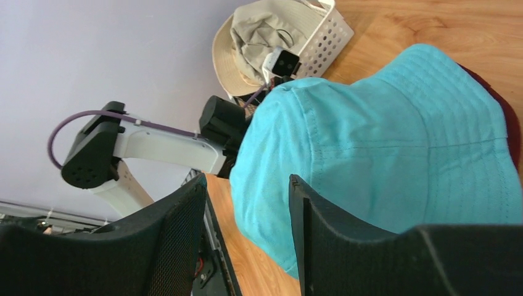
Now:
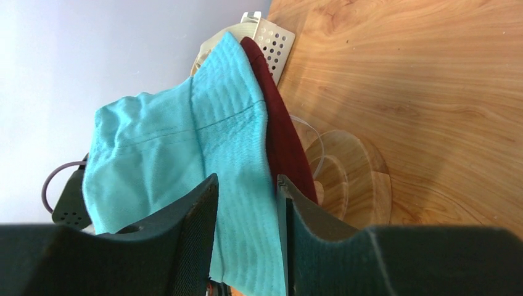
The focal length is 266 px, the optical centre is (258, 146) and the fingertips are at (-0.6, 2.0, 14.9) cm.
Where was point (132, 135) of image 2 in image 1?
[367, 138]
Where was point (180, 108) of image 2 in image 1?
[414, 121]
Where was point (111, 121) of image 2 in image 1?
[324, 110]
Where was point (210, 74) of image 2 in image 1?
[429, 92]
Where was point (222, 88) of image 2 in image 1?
[462, 114]
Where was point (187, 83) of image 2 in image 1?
[396, 91]
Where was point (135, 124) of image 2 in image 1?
[373, 127]
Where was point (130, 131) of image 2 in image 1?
[365, 132]
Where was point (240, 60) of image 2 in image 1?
[480, 92]
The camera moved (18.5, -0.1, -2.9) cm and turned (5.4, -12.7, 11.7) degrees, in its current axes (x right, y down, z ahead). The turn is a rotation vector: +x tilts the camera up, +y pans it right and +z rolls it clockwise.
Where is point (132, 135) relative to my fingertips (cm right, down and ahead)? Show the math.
In image 1: (367, 138)
Lens distortion: small
With the camera's turn undone = (367, 138) rotated by (-5.4, 12.7, -11.7) degrees = (441, 132)
Disparity in x = 441 - 132 = 309 px
Pixels from centre = 441 - 258 = 183 px
Depth = (focal length · move right - pixels from centre · move ahead) / disparity = (266 · 18.5 - 183 · (-2.9)) / 309 = (4921 - (-530.7)) / 309 = 5451.7 / 309 = 17.6 cm
Right of the camera = (x - centre x) · depth / focal length = (132 - 258) · 17.6 / 266 = -8.3 cm
Down from the camera = (y - centre y) · depth / focal length = (135 - 146) · 17.6 / 266 = -0.7 cm
Offset = (right, down, depth) - fingertips = (-8.3, -0.7, 17.6) - (-0.6, 2.0, 14.9) = (-7.7, -2.7, 2.7) cm
Between the fingers? no
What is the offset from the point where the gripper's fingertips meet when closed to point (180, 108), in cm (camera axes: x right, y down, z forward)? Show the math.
In image 1: (414, 121)
Lens distortion: small
With the camera's turn undone = (414, 121) rotated by (-5.4, 12.7, -11.7) degrees = (496, 101)
Disparity in x = 496 - 180 = 316 px
Pixels from centre = 496 - 258 = 238 px
Depth = (focal length · move right - pixels from centre · move ahead) / disparity = (266 · 18.5 - 238 · (-2.9)) / 316 = (4921 - (-690.2)) / 316 = 5611.2 / 316 = 17.8 cm
Right of the camera = (x - centre x) · depth / focal length = (180 - 258) · 17.8 / 266 = -5.2 cm
Down from the camera = (y - centre y) · depth / focal length = (108 - 146) · 17.8 / 266 = -2.5 cm
Offset = (right, down, depth) - fingertips = (-5.2, -2.5, 17.8) - (-0.6, 2.0, 14.9) = (-4.6, -4.5, 2.9) cm
Between the fingers? no
